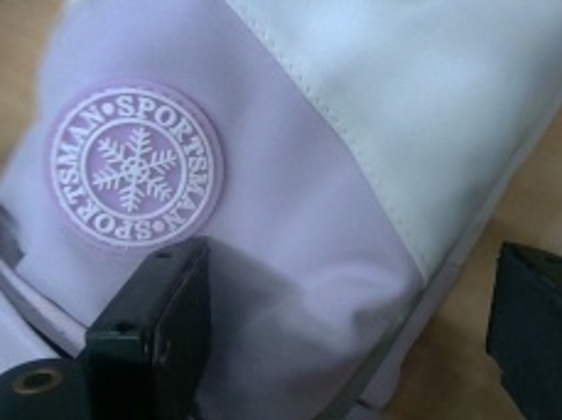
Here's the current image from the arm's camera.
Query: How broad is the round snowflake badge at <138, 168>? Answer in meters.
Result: approx. 0.032 meters
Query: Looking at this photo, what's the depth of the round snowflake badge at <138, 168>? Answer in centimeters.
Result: approx. 9.6 centimeters
